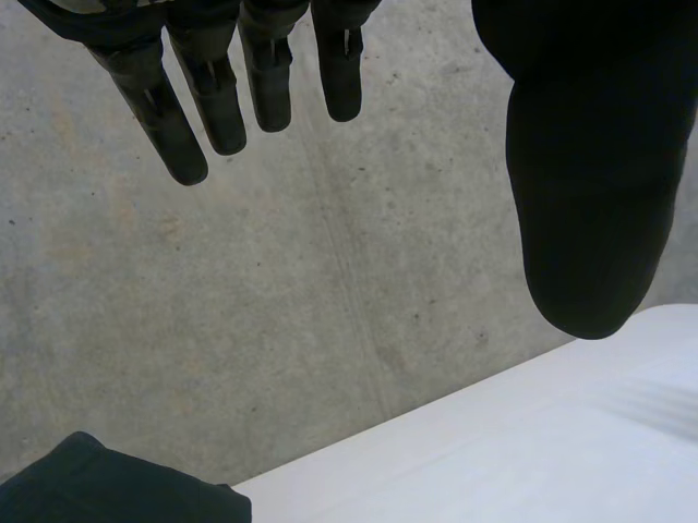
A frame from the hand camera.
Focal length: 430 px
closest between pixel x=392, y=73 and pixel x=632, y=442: pixel x=632, y=442
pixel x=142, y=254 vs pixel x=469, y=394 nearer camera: pixel x=142, y=254
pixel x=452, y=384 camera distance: 76.8 cm
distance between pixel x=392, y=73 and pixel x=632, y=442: 65.5 cm
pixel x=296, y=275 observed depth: 69.7 cm
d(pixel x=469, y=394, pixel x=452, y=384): 4.3 cm
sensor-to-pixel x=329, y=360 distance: 70.8 cm
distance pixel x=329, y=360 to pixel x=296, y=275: 15.1 cm
